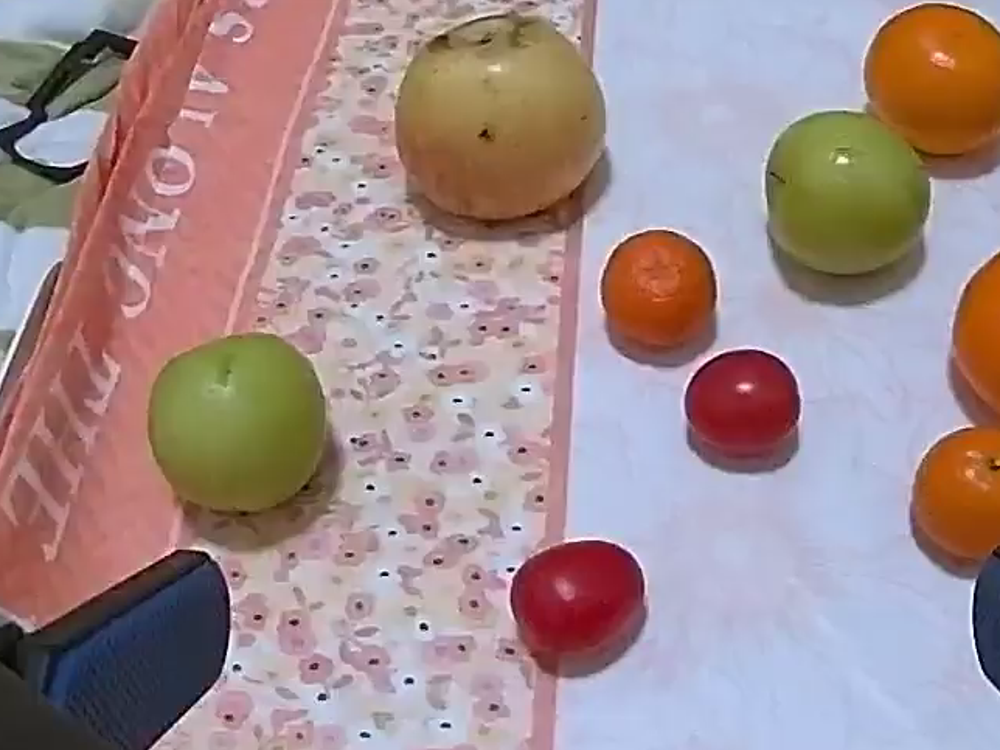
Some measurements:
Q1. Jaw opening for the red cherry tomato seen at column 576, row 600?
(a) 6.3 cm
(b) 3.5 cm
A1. b

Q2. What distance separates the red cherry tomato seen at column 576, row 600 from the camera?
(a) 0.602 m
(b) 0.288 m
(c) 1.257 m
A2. b

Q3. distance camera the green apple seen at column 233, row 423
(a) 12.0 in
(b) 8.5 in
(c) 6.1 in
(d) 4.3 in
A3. a

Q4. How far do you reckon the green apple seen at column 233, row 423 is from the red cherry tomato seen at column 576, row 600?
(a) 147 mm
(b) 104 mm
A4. b

